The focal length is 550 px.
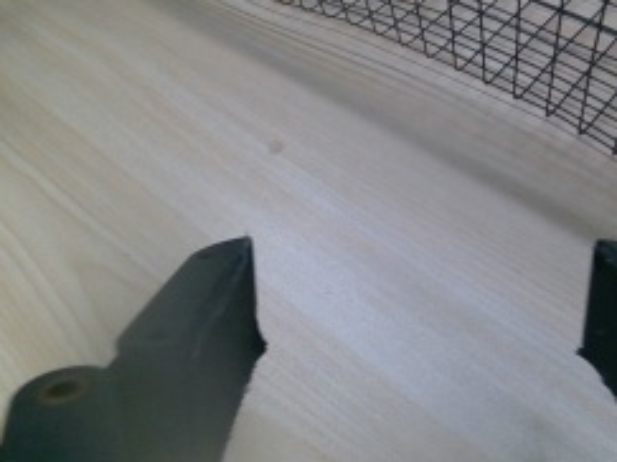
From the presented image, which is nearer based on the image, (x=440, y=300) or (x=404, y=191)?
(x=440, y=300)

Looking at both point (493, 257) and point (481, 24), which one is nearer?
point (493, 257)

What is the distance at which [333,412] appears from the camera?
0.503 ft

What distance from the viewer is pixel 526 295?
0.511ft

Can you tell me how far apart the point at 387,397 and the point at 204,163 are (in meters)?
0.12

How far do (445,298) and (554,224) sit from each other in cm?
4.2

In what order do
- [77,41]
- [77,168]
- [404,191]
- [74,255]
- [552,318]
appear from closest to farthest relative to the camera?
[552,318] < [404,191] < [74,255] < [77,168] < [77,41]

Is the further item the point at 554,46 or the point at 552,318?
the point at 554,46

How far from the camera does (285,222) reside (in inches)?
7.59

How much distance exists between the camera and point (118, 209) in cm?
21.7

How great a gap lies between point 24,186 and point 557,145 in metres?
0.21

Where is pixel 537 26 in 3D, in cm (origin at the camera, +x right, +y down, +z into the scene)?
(9.1, -8.1, 21.1)

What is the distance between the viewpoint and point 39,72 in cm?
27.9

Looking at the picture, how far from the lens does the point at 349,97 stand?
21.7cm

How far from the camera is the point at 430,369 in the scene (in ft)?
0.50

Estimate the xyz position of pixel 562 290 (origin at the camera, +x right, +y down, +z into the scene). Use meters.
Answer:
(0.074, 0.017, 0.153)

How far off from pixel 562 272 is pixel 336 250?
7.1cm

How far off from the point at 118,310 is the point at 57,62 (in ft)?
0.49

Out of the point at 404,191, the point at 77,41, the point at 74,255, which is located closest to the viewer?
the point at 404,191

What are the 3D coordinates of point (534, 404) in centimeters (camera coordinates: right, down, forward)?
(6.0, 4.6, 13.9)

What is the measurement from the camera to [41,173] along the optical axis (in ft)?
0.78

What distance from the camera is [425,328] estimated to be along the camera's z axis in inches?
6.25

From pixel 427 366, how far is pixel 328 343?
3.0 cm
